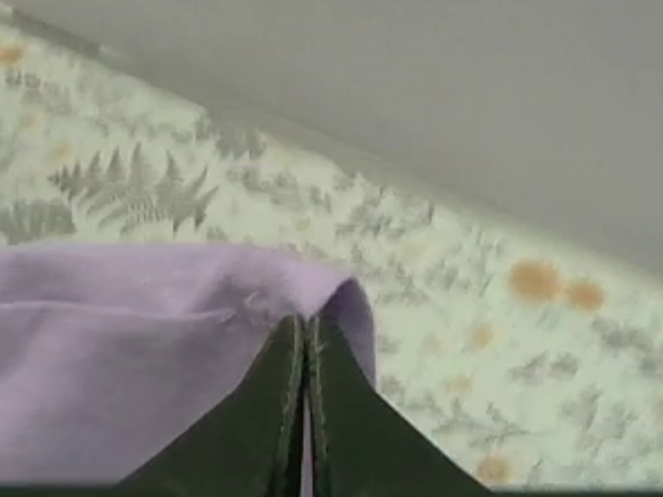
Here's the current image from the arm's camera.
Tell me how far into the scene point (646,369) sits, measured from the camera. around 25.3 in
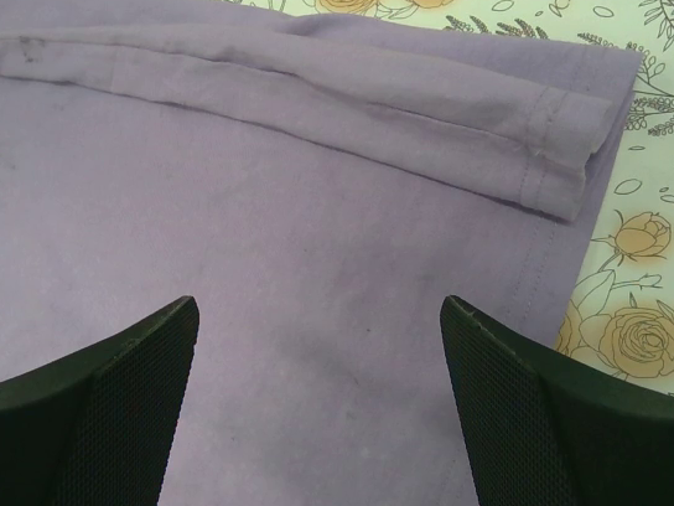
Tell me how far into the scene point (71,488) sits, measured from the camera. around 3.0 in
